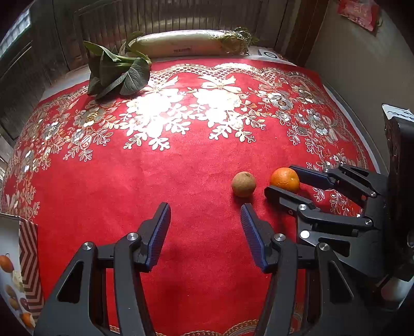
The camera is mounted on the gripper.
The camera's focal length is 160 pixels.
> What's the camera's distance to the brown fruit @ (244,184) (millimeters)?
Close to 146 millimeters.
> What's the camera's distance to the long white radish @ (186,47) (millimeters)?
Close to 282 millimeters.
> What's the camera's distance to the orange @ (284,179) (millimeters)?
Close to 145 millimeters.
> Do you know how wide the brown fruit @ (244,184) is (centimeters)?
Around 2.4 centimeters, I'd say.
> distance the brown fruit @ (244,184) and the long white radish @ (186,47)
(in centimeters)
About 33.0 centimeters.
